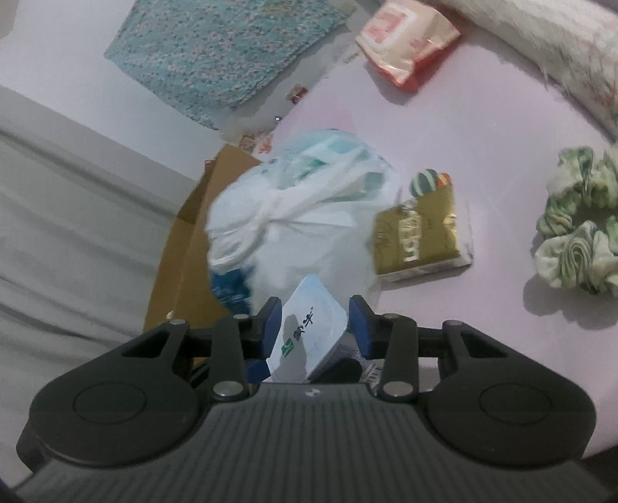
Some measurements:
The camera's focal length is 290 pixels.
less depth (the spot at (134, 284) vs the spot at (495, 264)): spot at (495, 264)
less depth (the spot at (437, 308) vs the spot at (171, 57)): spot at (437, 308)
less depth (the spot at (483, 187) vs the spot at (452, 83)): spot at (483, 187)
